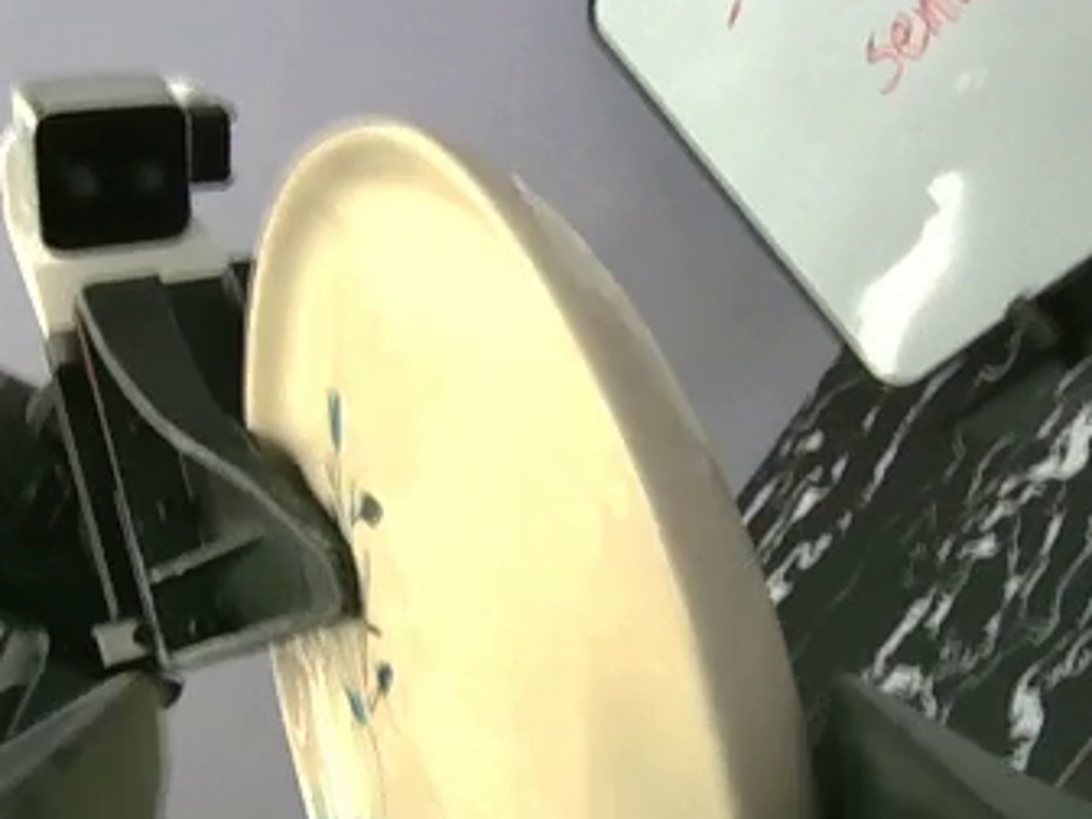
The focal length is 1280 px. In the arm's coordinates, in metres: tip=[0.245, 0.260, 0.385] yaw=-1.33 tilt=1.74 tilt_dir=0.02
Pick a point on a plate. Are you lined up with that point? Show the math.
Plate: pixel (550, 745)
Spot straight below the gripper: (637, 789)
Error right in the picture ≈ -0.019 m
Error up in the picture ≈ 0.025 m
Picture right, in the arm's axes = (cos(yaw), sin(yaw)) = (cos(-1.33), sin(-1.33)) = (0.238, -0.971)
Picture up, in the arm's axes = (-sin(yaw), cos(yaw)) = (0.971, 0.238)
Move = error right * picture right + error up * picture up = -0.019 * (0.238, -0.971) + 0.025 * (0.971, 0.238) = (0.020, 0.024) m
Goal = tip + move = (0.245, 0.260) + (0.020, 0.024) = (0.265, 0.284) m
Length of the move = sqrt(0.020^2 + 0.024^2) = 0.031 m
Lined up (within 0.02 m)? 0.031 >= 0.02, so no
